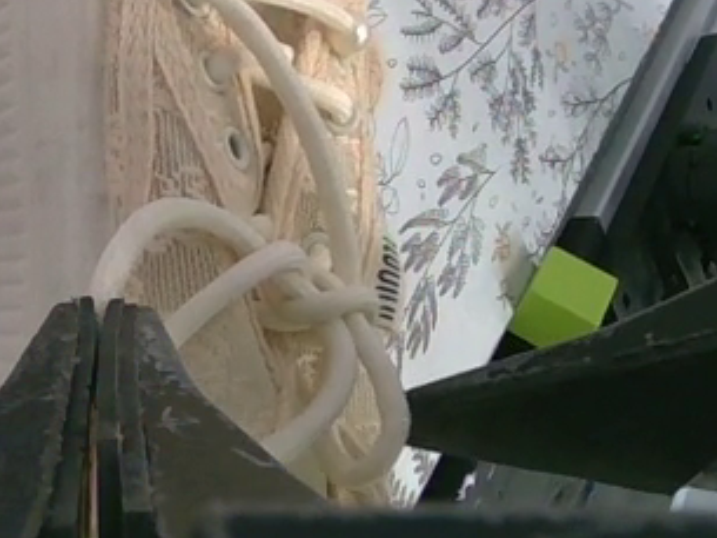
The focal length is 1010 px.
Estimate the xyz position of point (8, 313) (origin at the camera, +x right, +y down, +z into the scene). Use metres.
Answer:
(-0.069, 0.009, 0.192)

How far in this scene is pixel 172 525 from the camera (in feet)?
0.235

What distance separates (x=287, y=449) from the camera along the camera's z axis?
17.3cm

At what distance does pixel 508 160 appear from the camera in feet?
1.279

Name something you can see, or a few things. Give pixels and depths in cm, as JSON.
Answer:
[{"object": "small lime-green cube", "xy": [565, 297], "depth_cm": 38.0}]

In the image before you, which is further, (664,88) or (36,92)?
(664,88)

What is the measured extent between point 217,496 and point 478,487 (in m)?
0.285

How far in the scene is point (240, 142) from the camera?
191 millimetres

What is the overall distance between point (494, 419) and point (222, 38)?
3.36 inches

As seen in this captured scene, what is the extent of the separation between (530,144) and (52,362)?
12.35 inches

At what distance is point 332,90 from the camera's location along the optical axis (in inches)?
8.39

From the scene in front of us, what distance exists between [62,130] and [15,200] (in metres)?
0.020

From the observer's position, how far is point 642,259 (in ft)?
1.489

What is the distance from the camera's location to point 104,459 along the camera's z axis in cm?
8.7

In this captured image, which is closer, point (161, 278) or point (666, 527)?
point (666, 527)

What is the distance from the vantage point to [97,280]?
145 mm

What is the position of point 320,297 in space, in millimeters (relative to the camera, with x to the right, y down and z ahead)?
(-7, 5, 185)
